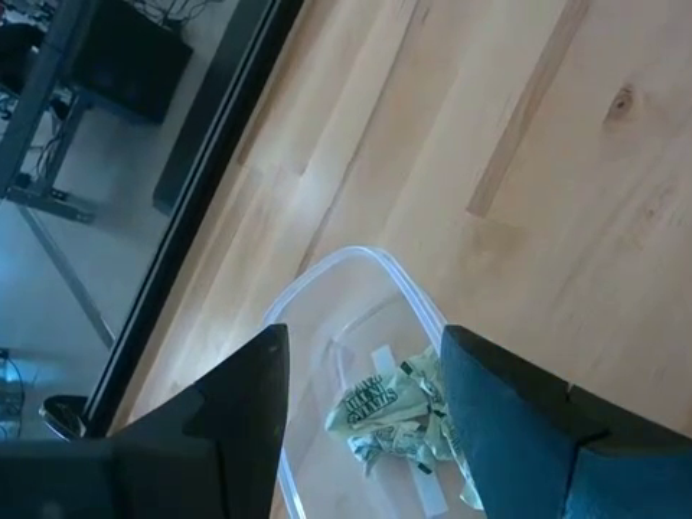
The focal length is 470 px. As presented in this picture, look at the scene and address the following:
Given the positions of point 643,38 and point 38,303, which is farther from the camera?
point 38,303

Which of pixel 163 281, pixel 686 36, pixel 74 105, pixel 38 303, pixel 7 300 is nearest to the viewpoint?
pixel 686 36

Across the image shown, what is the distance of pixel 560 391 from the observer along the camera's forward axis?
7.4 centimetres

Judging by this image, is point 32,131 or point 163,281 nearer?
point 163,281

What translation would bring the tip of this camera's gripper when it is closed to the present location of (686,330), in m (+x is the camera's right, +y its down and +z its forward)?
(0.117, 0.005, 0.061)

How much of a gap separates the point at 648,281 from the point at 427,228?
102 mm

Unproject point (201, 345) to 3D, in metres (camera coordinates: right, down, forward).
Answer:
(-0.109, 0.065, 0.346)

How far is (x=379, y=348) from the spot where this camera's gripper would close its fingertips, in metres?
0.141

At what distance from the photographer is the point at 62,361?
7.816 feet

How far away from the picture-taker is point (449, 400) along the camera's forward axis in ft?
0.333

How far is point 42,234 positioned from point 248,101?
3.276m

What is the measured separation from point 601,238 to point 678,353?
5.1cm

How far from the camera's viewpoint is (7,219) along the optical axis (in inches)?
136.53

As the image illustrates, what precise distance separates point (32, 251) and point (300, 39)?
3388mm

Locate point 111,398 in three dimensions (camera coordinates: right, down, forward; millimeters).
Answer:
(-203, 120, 392)

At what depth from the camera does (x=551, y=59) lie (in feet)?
0.759

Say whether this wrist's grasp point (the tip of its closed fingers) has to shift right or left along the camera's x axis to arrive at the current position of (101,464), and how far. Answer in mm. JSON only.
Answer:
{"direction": "left", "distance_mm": 23}

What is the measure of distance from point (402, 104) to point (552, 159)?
10.1 centimetres

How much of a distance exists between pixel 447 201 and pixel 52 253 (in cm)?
320.2

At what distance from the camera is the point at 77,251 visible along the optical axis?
8.489 ft

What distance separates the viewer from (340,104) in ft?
1.044

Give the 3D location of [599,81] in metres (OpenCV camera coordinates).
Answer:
(0.114, -0.080, 0.214)

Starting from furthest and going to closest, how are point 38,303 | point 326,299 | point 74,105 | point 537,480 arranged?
point 38,303 > point 74,105 > point 326,299 > point 537,480

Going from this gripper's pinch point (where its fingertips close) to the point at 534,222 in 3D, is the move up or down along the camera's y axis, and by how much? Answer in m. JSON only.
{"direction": "up", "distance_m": 0.037}

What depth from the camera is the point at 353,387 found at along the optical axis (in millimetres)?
232

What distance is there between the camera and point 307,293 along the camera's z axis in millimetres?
290

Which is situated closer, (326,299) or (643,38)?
(643,38)
